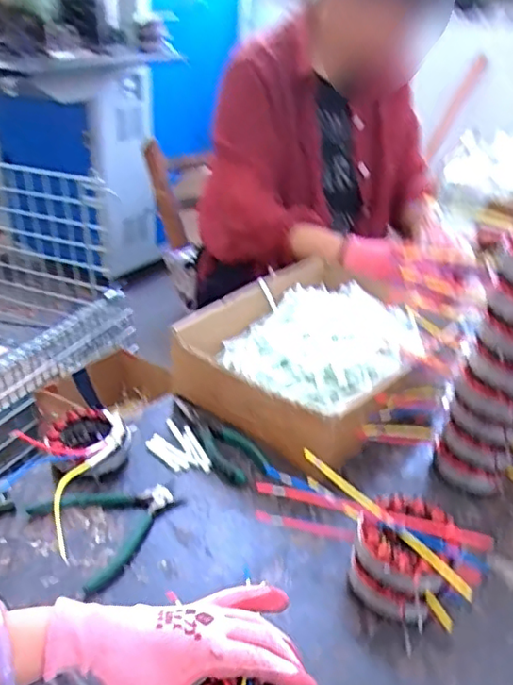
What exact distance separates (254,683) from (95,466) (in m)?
0.284

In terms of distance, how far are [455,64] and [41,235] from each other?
1295mm

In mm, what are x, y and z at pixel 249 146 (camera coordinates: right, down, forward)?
(-15, -332, 1120)

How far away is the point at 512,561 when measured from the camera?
0.555 m

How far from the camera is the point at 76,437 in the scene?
654mm

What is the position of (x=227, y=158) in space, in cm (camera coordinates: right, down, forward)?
(-5.4, -32.0, 114.1)

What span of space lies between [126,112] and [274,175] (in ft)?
3.723

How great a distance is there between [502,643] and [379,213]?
944 mm

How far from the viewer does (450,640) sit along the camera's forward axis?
1.530ft

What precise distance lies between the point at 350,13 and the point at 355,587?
38.62 inches

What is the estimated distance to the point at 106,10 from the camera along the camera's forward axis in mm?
1909

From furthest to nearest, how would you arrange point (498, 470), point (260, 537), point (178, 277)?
point (178, 277) > point (498, 470) > point (260, 537)

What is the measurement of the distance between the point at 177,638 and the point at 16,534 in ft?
0.818

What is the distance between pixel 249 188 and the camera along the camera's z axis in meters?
1.151

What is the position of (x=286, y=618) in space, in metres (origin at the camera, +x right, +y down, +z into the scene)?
(0.026, 0.238, 0.481)

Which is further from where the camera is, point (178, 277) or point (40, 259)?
point (40, 259)

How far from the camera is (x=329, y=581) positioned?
1.717 ft

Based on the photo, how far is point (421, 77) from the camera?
1.953 metres

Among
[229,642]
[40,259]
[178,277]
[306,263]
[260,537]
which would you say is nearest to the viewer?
[229,642]

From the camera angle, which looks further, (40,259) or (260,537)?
(40,259)

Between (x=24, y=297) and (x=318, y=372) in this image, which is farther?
(x=24, y=297)

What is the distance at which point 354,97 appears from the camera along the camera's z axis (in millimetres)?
1171

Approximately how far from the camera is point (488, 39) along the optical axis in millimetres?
1880
